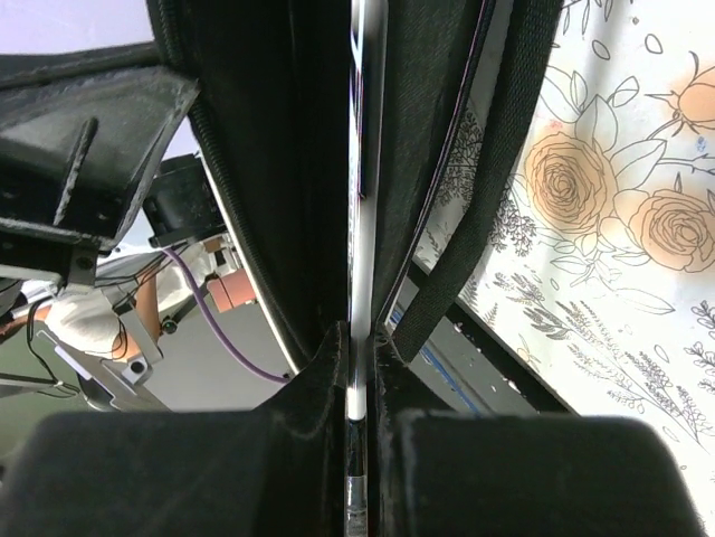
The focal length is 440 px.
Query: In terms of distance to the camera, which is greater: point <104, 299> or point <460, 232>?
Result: point <104, 299>
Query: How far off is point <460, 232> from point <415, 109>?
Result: 7.4 cm
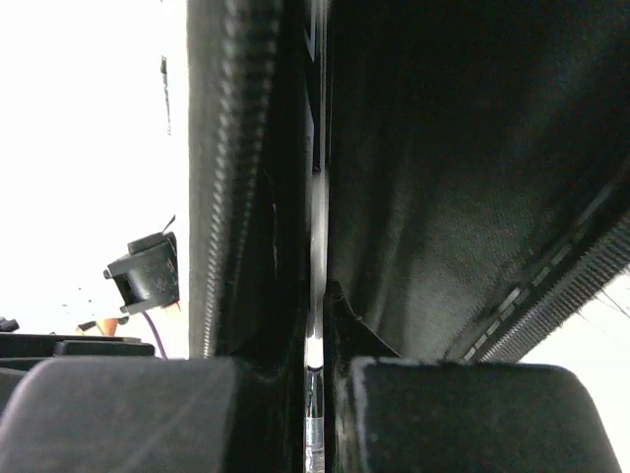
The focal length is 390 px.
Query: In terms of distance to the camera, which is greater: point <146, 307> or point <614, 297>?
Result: point <146, 307>
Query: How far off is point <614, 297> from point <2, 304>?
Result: 56.3 cm
